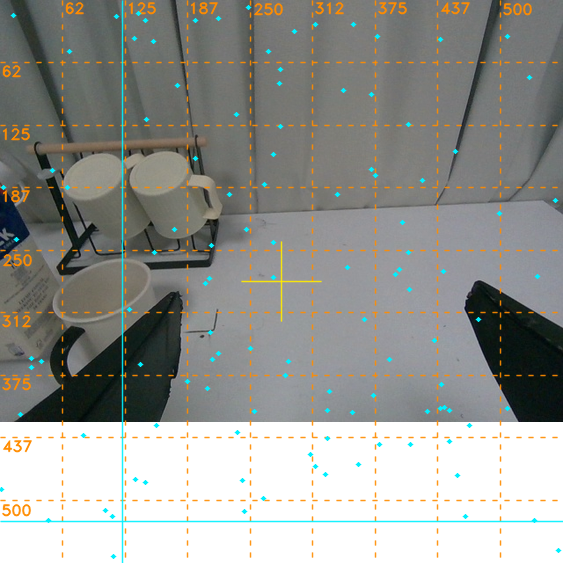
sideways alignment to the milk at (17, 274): left 0.243 metres
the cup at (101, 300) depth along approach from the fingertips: 0.218 metres
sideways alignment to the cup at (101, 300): left 0.215 metres
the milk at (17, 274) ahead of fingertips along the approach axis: 0.163 metres
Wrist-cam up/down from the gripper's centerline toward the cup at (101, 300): down
